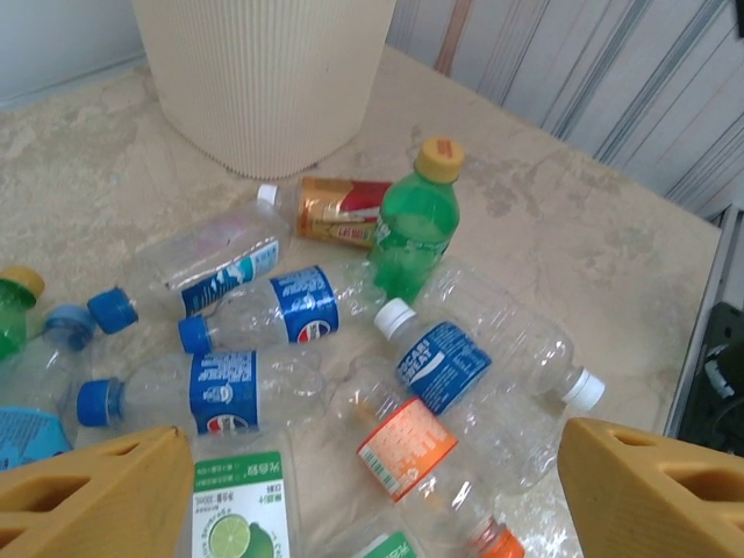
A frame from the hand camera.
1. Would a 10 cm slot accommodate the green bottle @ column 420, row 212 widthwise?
Yes.
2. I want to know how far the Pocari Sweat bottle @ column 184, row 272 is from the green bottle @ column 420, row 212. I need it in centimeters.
Around 18 cm.
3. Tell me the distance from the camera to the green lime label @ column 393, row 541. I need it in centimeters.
Around 27 cm.
